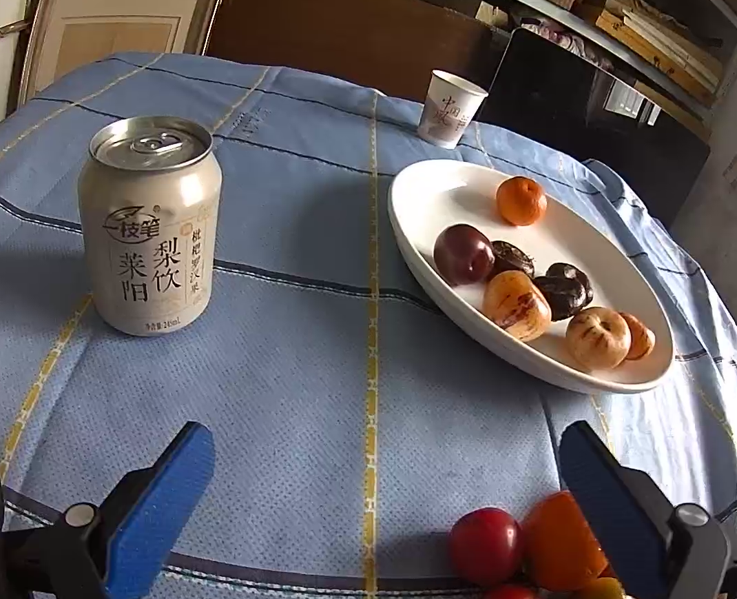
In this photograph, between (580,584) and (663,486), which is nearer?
(580,584)

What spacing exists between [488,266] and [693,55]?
165.6cm

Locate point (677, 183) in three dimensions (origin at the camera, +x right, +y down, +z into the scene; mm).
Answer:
(1210, -467, 1300)

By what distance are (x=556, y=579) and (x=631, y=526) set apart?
3.69 inches

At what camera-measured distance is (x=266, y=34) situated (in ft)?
3.453

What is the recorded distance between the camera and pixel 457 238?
26.0 centimetres

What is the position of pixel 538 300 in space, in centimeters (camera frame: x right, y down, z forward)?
(9.7, 0.0, 22.9)

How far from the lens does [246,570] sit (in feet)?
0.424

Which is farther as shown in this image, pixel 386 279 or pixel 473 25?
pixel 473 25

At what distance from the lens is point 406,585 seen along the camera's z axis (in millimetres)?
141

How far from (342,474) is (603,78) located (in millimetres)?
1441

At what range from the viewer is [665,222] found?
4.610ft

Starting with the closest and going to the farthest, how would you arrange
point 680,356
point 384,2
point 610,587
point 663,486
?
point 610,587 < point 663,486 < point 680,356 < point 384,2

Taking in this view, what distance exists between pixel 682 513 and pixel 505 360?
17.1 cm

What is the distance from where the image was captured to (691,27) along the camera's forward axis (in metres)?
1.088

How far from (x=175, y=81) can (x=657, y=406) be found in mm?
599

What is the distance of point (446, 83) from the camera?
1.445 feet

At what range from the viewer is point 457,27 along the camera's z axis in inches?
42.35

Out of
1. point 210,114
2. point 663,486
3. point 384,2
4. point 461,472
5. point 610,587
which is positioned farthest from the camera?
point 384,2

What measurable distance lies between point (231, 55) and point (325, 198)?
3.484ft

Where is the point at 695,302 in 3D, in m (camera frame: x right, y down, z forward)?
(0.418, 0.002, 0.426)

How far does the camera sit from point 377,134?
0.463 metres

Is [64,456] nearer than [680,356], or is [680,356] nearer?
[64,456]
